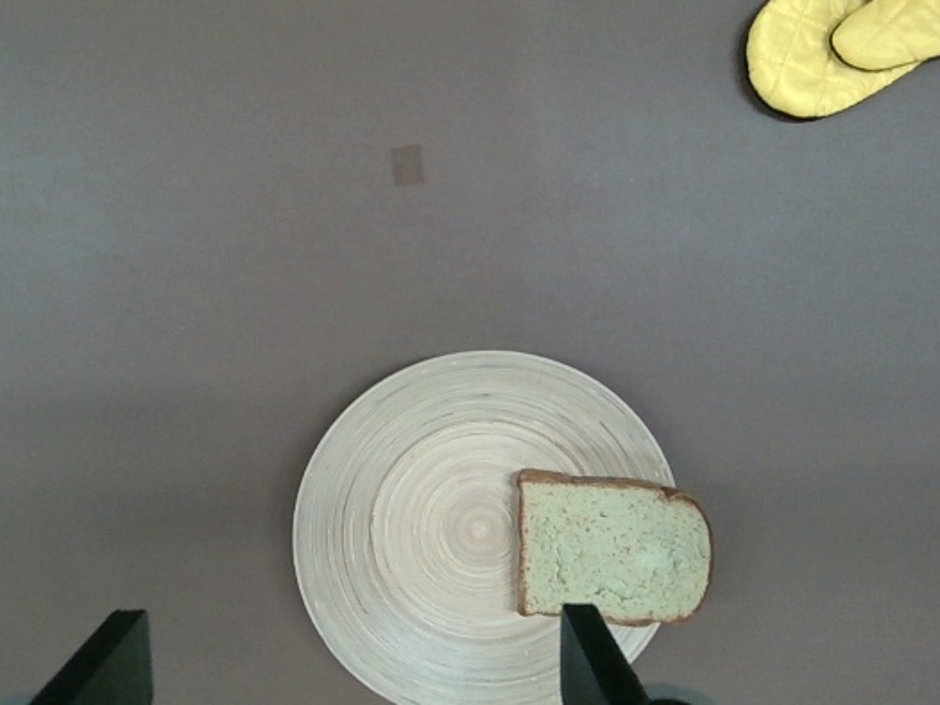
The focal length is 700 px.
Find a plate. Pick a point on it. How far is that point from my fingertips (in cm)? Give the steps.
Where the fingertips would meet: pixel (359, 620), depth ≈ 16.4 cm
Plate: pixel (407, 494), depth ≈ 56.5 cm
Forward = object depth - fingertip depth = 56.5 - 16.4 = 40.1 cm
Right of the fingertips ≈ 1.4 cm
Down from the fingertips ≈ 4.8 cm
Straight-line distance = √(forward² + right² + down²) = √(40.1² + 1.4² + 4.8²) = 40.4 cm
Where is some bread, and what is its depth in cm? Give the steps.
Position in the image: (622, 546)
Opposite edges: (520, 541), (711, 561)
Span in pixels = √((711 - 520)² + (561 - 541)²) = 192 px
True span ≈ 13.9 cm
Depth = focal length · true span / span in pixels = 700 · 13.9 / 192 = 50.7 cm
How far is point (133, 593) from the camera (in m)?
0.587
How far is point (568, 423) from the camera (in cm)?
54.0
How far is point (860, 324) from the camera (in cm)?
54.7
